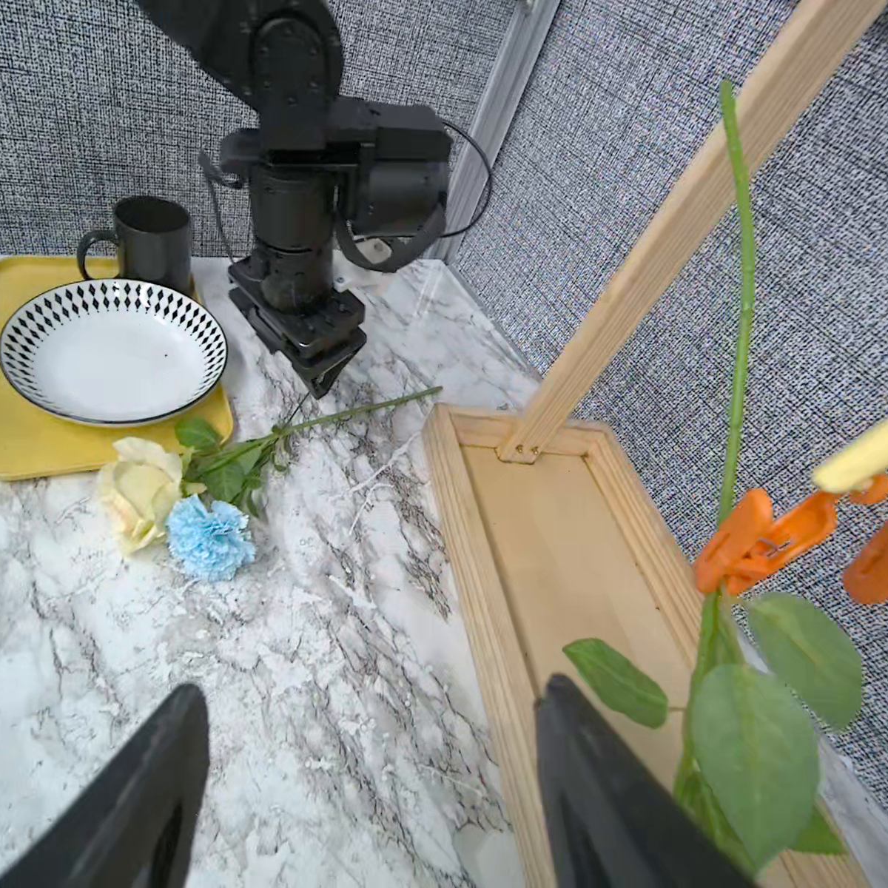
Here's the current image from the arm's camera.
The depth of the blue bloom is 390 millimeters.
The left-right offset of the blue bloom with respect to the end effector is 128 millimeters left.
